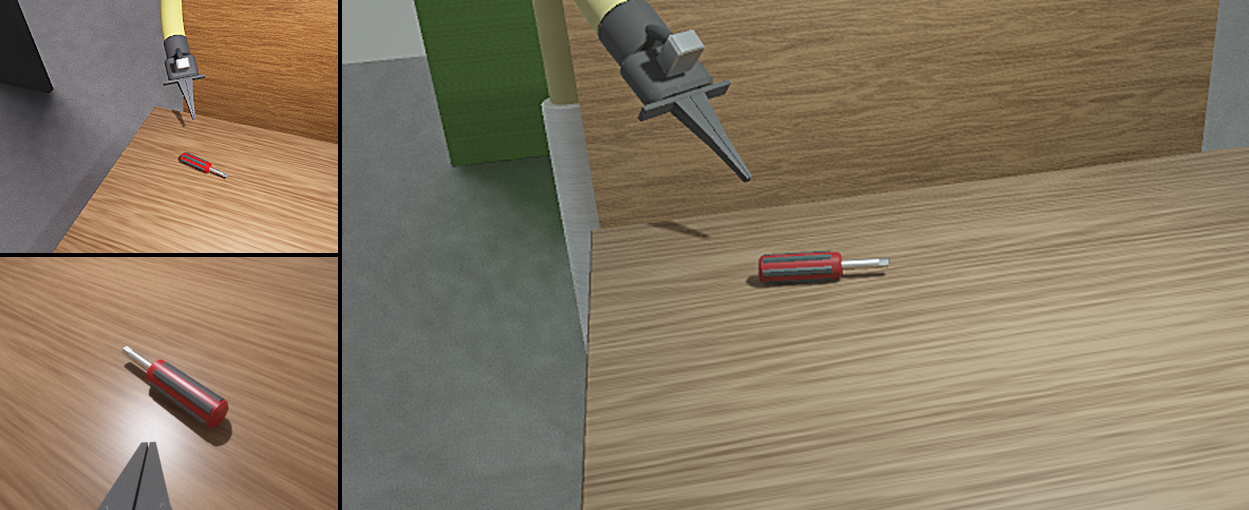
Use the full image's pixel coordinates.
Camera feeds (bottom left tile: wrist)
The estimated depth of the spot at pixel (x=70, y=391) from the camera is 10.0 inches.
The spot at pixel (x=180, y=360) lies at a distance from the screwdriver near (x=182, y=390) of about 2.8 inches.
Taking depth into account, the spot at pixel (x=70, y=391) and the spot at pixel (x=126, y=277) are 9.6 inches apart.
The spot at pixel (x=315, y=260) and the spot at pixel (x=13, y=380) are 19.3 inches apart.
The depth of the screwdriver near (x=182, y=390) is 8.5 inches.
